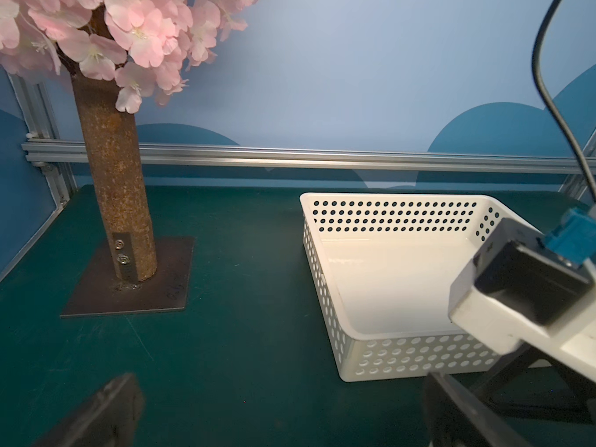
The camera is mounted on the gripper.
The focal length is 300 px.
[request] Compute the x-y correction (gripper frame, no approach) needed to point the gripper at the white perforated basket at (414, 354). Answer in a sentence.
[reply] Move the gripper 12.7 cm right and 15.4 cm down.
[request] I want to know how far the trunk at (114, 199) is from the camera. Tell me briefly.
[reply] Roughly 32.2 cm from the viewpoint.
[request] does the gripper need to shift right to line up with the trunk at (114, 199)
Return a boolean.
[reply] false
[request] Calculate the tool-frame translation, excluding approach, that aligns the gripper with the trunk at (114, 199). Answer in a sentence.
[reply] The in-plane displacement from the gripper axis to the trunk at (114, 199) amounts to 18.3 cm left and 4.6 cm down.
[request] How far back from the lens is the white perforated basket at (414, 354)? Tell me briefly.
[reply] 28.4 cm from the camera.
